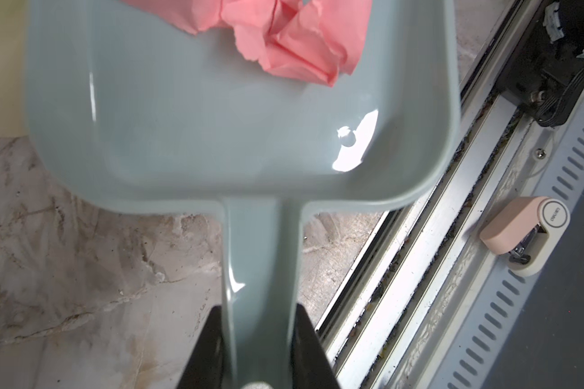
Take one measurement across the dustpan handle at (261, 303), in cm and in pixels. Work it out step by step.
Physical size ≈ 1.9 cm
Edge pixels: (223, 302), (295, 304)
Size in pixels = sqrt((295 - 223)^2 + (304 - 302)^2) = 72 px
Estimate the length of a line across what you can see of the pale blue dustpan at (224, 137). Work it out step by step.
Physical size ≈ 11.2 cm
Edge pixels: (31, 137), (454, 137)
Size in pixels = 454 - 31 = 423 px
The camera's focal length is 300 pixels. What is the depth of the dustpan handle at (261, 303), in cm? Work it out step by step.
Distance from the camera = focal length * physical size / size in pixels = 300 * 1.9 / 72 = 7.9 cm
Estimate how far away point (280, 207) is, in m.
0.084
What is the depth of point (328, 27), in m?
0.105
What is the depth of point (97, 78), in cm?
9.7
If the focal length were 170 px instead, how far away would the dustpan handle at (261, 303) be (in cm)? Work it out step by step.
Distance from the camera = focal length * physical size / size in pixels = 170 * 1.9 / 72 = 4.5 cm
